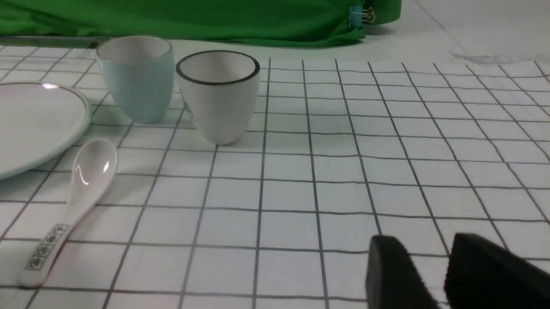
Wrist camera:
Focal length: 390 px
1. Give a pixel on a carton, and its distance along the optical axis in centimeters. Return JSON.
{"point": null, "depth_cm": null}
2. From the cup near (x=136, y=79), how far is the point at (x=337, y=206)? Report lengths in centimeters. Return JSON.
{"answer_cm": 22.3}
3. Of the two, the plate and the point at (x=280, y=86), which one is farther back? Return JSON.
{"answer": "point at (x=280, y=86)"}
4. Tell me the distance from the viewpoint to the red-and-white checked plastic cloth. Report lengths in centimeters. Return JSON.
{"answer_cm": null}
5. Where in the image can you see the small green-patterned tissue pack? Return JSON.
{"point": null}
